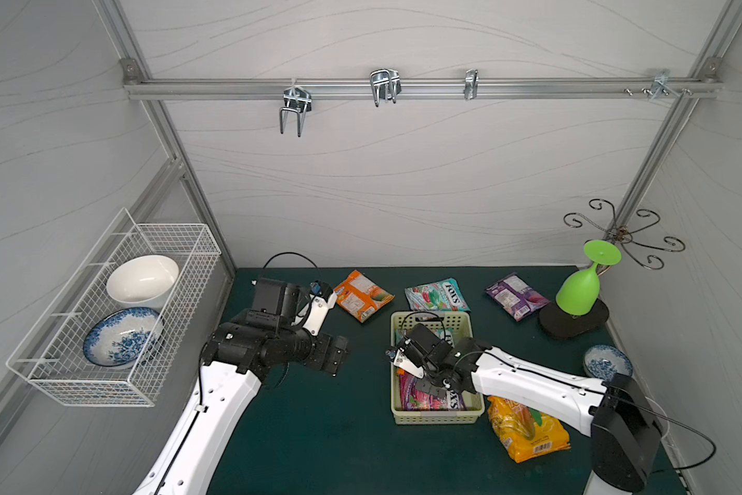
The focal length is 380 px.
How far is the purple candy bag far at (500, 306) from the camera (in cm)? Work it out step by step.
Endpoints: (484, 289), (517, 322)
Physical size ~ 14.3 cm
Size in the image = sqrt((517 - 484)**2 + (322 - 289)**2) = 47 px
Depth = focal length * physical size / size in the image = 380 * 14.3 / 47 = 115.6 cm
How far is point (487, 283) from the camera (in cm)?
118.6
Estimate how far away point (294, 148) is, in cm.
96.2
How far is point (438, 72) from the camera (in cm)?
83.8
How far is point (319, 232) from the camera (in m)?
1.136
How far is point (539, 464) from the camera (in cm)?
84.0
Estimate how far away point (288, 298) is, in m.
0.581
